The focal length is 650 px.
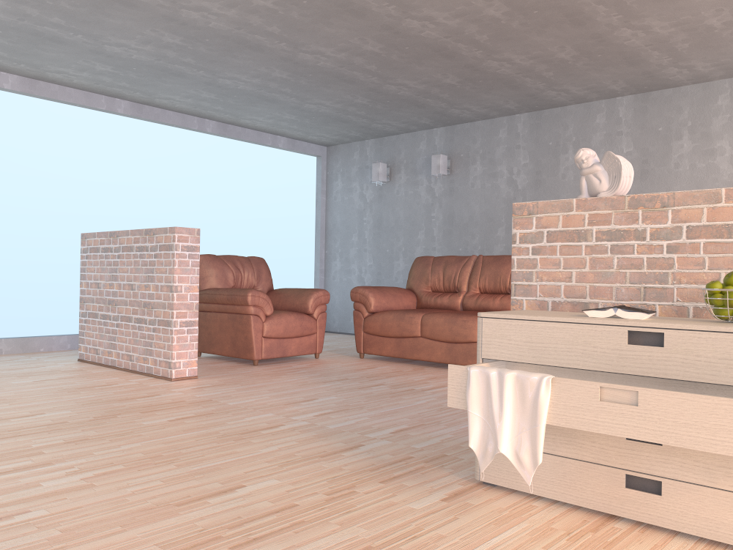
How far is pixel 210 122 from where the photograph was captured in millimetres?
7276

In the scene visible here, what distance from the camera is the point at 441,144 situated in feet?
24.4

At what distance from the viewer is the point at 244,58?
519 cm

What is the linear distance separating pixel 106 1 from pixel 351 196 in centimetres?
450

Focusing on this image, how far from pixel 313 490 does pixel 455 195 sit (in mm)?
5457

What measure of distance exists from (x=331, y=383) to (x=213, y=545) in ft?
8.94

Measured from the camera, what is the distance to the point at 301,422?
3241 millimetres

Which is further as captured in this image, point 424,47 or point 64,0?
point 424,47

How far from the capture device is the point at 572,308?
256 cm

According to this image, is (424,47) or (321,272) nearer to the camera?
(424,47)

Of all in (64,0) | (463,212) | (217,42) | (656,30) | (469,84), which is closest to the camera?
(64,0)

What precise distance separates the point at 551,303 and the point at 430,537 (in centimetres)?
115

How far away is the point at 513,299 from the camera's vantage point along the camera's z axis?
273 centimetres

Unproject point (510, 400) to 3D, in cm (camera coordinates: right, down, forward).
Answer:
(44, 38, 198)

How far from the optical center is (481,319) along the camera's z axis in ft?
7.57

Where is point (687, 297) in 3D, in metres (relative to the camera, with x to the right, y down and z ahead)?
(1.13, 0.08, 2.28)

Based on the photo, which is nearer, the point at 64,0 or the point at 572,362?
the point at 572,362

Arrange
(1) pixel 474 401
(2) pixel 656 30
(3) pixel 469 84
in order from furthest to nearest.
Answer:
1. (3) pixel 469 84
2. (2) pixel 656 30
3. (1) pixel 474 401

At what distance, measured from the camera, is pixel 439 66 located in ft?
17.4

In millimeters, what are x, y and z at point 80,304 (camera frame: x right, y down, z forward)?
(-2355, 241, 5348)

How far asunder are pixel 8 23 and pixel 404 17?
277cm

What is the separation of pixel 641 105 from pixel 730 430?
504 centimetres

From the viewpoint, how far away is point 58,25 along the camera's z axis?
15.0 ft
